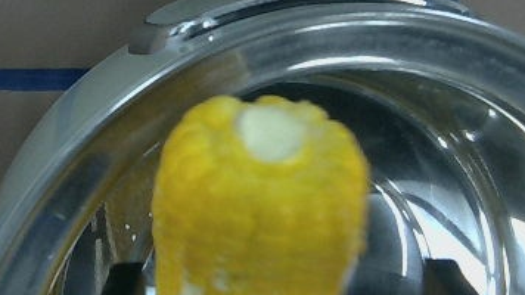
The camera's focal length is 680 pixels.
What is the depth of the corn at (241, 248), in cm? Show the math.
Actual size ≈ 5.5 cm
Opposite edges: (155, 248), (362, 248)
Size in the image = 362 - 155 = 207 px
Depth = focal length · actual size / size in the image = 680 · 5.5 / 207 = 18.1 cm
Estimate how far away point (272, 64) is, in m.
0.198
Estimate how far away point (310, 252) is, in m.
0.173
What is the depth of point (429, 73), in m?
0.213
